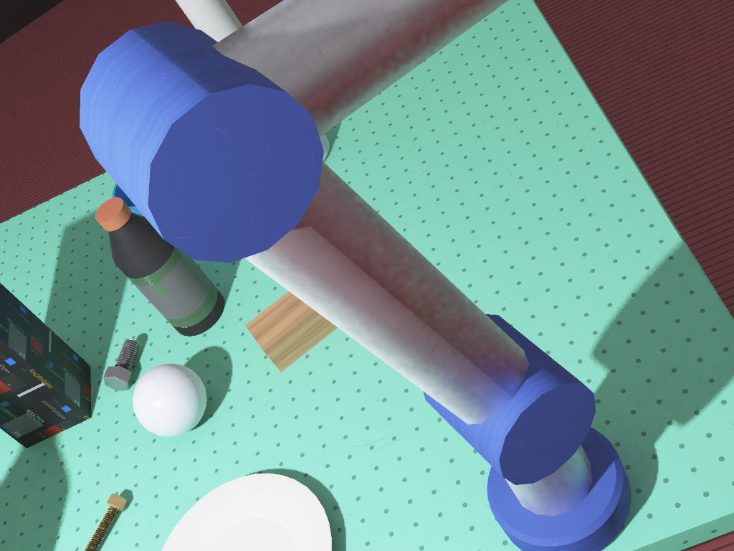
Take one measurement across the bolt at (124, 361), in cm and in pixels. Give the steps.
Physical size ≈ 5.4 cm
Edge pixels: (114, 388), (133, 339)
Apparent size = sqrt((133 - 114)^2 + (388 - 339)^2) = 53 px
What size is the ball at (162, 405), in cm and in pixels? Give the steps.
Physical size ≈ 6.4 cm
Edge pixels: (143, 425), (195, 374)
Apparent size = sqrt((195 - 143)^2 + (425 - 374)^2) = 73 px
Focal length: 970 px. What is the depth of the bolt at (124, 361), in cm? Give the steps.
Depth = focal length * physical size / apparent size = 970 * 5.4 / 53 = 98.8 cm
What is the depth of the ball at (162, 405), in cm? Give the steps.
Depth = focal length * physical size / apparent size = 970 * 6.4 / 73 = 85.0 cm
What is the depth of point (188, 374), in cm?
87.8
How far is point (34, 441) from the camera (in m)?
0.971
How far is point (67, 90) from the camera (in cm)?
279.3
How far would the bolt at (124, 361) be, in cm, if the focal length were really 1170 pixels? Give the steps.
Depth = focal length * physical size / apparent size = 1170 * 5.4 / 53 = 119.2 cm
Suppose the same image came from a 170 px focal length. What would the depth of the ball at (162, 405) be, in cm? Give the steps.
Depth = focal length * physical size / apparent size = 170 * 6.4 / 73 = 14.9 cm
